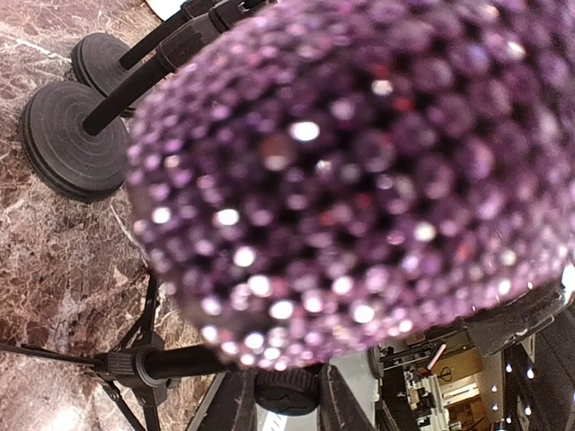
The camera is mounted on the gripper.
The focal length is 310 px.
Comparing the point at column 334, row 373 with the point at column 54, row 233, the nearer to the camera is the point at column 334, row 373.
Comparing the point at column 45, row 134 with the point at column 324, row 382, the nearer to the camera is the point at column 324, row 382.
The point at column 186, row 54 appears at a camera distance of 16.5 cm.
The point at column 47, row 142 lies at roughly 16.8 cm from the camera.
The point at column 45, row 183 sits 17.3 cm from the camera.
